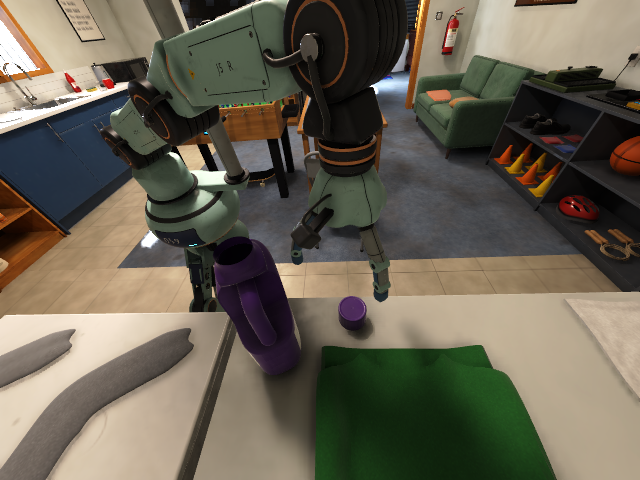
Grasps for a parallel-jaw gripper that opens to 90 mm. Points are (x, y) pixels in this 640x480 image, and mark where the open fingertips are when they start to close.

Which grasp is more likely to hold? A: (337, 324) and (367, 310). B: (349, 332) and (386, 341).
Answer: A

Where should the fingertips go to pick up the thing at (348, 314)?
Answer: [[334, 314], [370, 317]]

